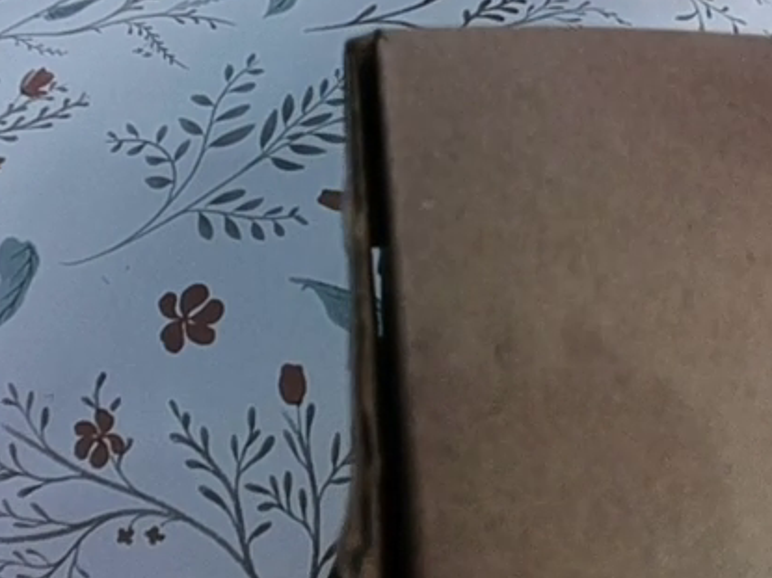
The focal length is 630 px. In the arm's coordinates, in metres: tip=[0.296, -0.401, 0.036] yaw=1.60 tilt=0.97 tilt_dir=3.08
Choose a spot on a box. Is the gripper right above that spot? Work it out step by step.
Box: pixel (678, 344)
Going straight down, the gripper lands at: (400, 543)
Error right in the picture ≈ 0.012 m
Error up in the picture ≈ 0.012 m
Picture right, in the arm's axes = (cos(yaw), sin(yaw)) = (cos(1.60), sin(1.60)) = (-0.029, 1.000)
Picture up, in the arm's axes = (-sin(yaw), cos(yaw)) = (-1.000, -0.029)
Move = error right × picture right + error up × picture up = 0.012 × (-0.029, 1.000) + 0.012 × (-1.000, -0.029) = (-0.012, 0.012) m
Target = tip + move = (0.296, -0.401) + (-0.012, 0.012) = (0.284, -0.389) m
Distance to move = √((-0.012)² + 0.012²) = 0.017 m
Lined up (within 0.02 m)? 0.017 < 0.02, so yes
